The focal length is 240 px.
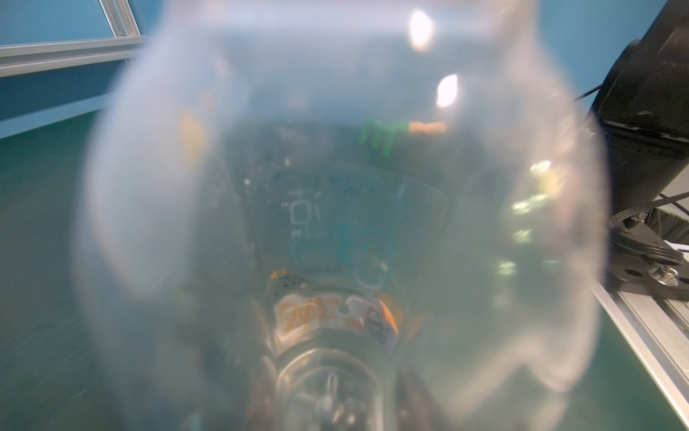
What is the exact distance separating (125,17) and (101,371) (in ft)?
2.009

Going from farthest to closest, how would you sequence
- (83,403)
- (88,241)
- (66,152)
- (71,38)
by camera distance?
(71,38) > (66,152) > (88,241) > (83,403)

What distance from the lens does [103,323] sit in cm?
13.0

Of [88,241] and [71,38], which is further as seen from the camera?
[71,38]

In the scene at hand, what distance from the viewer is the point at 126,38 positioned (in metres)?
0.444

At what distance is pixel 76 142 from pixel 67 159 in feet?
0.140

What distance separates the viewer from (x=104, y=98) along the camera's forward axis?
17.38 inches

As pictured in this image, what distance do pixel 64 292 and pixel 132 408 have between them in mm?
96

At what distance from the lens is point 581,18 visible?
0.351m

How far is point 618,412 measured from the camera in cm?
12.0

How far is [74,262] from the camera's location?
16.7 cm

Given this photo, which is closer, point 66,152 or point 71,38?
point 66,152

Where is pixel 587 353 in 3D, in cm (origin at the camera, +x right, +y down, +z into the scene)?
(14.5, 7.1, 14.1)

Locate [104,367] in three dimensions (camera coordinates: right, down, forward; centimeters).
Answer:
(-12.1, 6.8, 12.2)

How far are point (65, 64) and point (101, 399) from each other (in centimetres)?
51.5

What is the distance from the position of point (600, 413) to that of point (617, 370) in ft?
0.109

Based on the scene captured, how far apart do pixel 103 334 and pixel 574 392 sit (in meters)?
0.255

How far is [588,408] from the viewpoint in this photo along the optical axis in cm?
12.1

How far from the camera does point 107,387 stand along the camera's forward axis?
115 mm

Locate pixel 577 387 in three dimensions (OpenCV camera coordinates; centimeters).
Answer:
(12.6, 8.1, 12.8)

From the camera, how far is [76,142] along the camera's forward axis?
28.7 cm

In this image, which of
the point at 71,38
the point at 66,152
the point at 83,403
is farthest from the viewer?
the point at 71,38
